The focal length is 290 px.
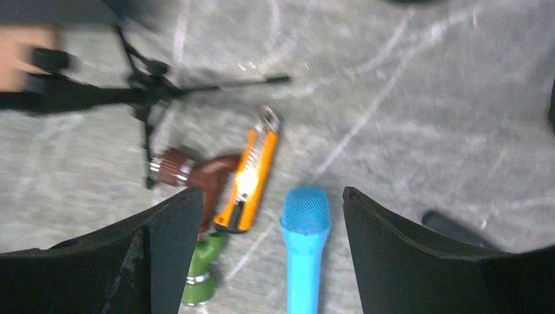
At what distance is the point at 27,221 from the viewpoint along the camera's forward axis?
15.22 inches

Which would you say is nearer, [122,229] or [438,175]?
[122,229]

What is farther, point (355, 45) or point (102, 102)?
point (355, 45)

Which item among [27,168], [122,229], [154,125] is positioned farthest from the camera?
[27,168]

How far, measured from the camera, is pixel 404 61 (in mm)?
251

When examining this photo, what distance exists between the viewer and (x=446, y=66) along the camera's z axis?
24.5 cm

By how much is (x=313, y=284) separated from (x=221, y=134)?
7.07 inches

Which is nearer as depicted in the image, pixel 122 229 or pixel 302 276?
pixel 122 229

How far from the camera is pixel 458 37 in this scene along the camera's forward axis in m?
0.238

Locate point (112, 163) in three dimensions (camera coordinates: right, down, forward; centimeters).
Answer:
(-19.4, 0.7, 33.7)

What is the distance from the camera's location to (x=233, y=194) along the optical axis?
0.987ft

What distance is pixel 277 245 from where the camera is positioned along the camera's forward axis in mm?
320

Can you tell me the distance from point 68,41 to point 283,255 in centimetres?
33.3

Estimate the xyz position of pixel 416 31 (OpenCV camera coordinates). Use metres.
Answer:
(0.121, -0.109, 0.243)

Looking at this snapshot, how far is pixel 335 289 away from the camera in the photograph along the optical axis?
319mm

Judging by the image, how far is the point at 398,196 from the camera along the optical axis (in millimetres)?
281

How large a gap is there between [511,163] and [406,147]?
3.66 inches

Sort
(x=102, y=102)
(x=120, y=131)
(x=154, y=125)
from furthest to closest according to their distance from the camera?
(x=120, y=131) → (x=154, y=125) → (x=102, y=102)

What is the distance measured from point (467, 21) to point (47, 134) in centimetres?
46.1

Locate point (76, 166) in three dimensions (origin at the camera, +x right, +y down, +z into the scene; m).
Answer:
(-0.245, 0.012, 0.349)

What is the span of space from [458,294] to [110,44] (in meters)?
0.358

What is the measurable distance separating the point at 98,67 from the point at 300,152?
238 millimetres

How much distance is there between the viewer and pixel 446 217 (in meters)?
0.275
